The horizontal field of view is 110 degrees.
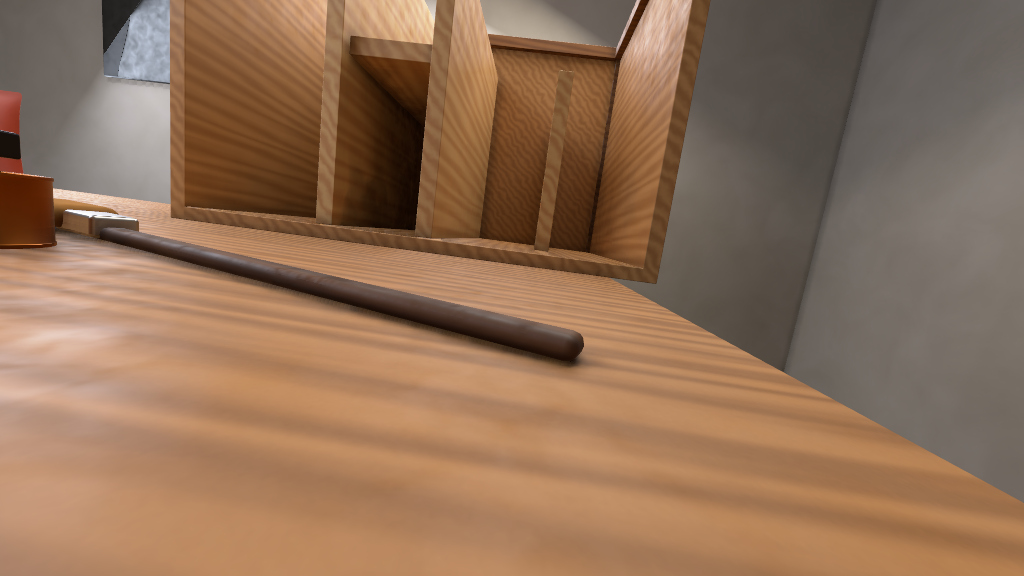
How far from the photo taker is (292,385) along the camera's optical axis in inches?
5.17

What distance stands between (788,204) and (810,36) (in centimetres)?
100.3

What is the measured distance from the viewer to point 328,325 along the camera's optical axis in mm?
205

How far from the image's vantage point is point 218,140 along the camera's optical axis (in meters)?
0.884

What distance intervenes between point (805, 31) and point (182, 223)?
3.204 metres

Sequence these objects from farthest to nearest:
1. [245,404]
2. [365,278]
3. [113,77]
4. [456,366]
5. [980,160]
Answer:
[113,77], [980,160], [365,278], [456,366], [245,404]

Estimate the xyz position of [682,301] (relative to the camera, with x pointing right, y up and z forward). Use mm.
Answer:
(1165, -92, 2488)

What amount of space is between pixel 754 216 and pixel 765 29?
112.7 cm

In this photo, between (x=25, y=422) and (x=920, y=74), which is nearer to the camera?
(x=25, y=422)

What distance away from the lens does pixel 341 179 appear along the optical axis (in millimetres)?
873

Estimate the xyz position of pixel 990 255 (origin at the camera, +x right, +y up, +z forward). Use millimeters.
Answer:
(1925, 131, 1465)

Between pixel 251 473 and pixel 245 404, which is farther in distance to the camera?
pixel 245 404

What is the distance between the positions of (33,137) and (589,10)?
13.131ft

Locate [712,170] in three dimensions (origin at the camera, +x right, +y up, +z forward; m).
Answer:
(1.300, 0.762, 2.361)

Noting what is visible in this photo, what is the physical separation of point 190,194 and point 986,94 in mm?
2919

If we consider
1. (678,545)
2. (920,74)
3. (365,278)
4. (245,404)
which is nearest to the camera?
(678,545)

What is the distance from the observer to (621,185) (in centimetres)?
110.2

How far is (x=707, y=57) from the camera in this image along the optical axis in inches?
89.49

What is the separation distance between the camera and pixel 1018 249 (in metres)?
1.383

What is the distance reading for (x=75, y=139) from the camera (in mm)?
2606

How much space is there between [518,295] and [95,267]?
1.112 feet

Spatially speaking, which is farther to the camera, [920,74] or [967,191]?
[920,74]

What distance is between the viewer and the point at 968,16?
166.7 cm
